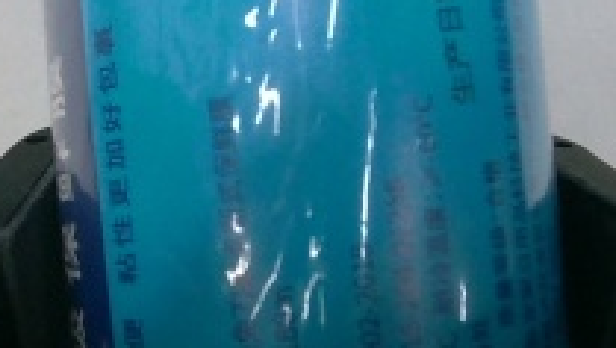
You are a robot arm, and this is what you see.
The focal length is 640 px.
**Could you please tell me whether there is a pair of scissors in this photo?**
No, there isn't.

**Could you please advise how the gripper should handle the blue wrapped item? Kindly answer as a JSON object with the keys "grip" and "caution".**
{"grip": "hold it gently and evenly from both sides", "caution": "the shiny wrapping may slip or tear, so avoid squeezing too hard"}

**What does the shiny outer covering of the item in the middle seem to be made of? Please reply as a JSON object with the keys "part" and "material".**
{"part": "outer covering", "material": "clear plastic film"}

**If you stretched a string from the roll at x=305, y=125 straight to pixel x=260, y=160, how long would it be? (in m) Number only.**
0.005

